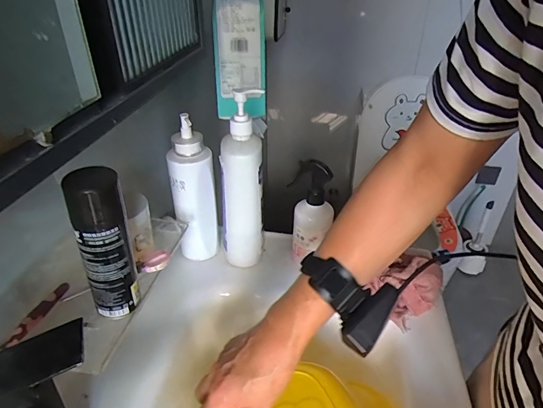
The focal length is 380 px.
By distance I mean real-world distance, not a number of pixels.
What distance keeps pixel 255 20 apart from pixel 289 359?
525 millimetres

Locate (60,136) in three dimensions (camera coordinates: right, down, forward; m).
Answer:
(-0.137, -0.044, 0.245)

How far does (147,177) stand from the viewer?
1.965 ft

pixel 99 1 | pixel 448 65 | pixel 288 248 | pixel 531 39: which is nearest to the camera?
pixel 531 39

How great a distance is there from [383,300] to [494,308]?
58.25 inches

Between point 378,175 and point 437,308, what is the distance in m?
0.255

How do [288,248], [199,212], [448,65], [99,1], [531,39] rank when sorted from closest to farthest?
[531,39]
[448,65]
[99,1]
[199,212]
[288,248]

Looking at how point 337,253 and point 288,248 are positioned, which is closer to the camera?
point 337,253

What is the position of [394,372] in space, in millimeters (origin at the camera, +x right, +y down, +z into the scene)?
(156, 213, 477)

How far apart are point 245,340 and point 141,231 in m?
0.174

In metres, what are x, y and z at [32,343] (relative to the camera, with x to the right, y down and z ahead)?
(-0.181, 0.105, 0.286)

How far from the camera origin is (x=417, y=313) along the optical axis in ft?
1.669

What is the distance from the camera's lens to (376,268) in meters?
0.374

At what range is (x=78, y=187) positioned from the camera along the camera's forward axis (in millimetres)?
306

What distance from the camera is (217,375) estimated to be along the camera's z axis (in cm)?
36.7

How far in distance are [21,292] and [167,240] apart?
16.7 centimetres

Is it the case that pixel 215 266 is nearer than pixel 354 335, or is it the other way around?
pixel 354 335

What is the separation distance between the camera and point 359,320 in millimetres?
354

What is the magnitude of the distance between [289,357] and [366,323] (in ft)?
0.260

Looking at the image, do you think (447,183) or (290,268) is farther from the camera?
(290,268)

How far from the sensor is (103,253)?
33.2cm

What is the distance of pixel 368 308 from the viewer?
14.15 inches

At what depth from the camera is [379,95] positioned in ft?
4.749
